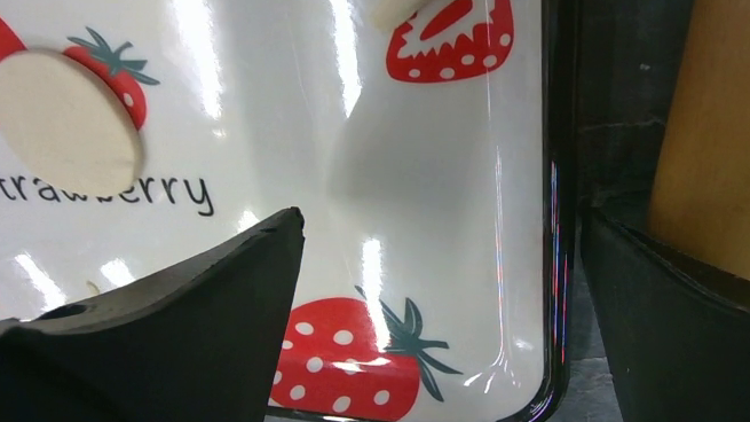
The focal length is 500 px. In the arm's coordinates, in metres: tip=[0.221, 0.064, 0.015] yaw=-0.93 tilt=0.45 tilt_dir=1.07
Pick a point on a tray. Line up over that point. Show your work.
Tray: pixel (399, 131)
Where the gripper would land: (448, 198)
Gap right in the picture ≈ -0.015 m
Gap up in the picture ≈ 0.023 m
Picture right, in the arm's axes = (cos(yaw), sin(yaw)) = (cos(-0.93), sin(-0.93)) = (0.598, -0.802)
Picture up, in the arm's axes = (-sin(yaw), cos(yaw)) = (0.802, 0.598)
Move = gap right × picture right + gap up × picture up = -0.015 × (0.598, -0.802) + 0.023 × (0.802, 0.598) = (0.009, 0.026) m
Goal = tip + move = (0.221, 0.064) + (0.009, 0.026) = (0.230, 0.090) m
Distance to move = √(0.009² + 0.026²) = 0.028 m
Lined up before moving (within 0.02 m)? 0.028 ≥ 0.02, so no
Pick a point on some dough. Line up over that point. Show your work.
Dough: pixel (68, 131)
Where the gripper would land: (448, 198)
Gap right in the picture ≈ -0.140 m
Gap up in the picture ≈ 0.013 m
Picture right, in the arm's axes = (cos(yaw), sin(yaw)) = (cos(-0.93), sin(-0.93)) = (0.598, -0.802)
Picture up, in the arm's axes = (-sin(yaw), cos(yaw)) = (0.802, 0.598)
Move = gap right × picture right + gap up × picture up = -0.140 × (0.598, -0.802) + 0.013 × (0.802, 0.598) = (-0.073, 0.120) m
Goal = tip + move = (0.221, 0.064) + (-0.073, 0.120) = (0.148, 0.184) m
Distance to move = √((-0.073)² + 0.120²) = 0.140 m
Lined up before moving (within 0.02 m)? 0.140 ≥ 0.02, so no
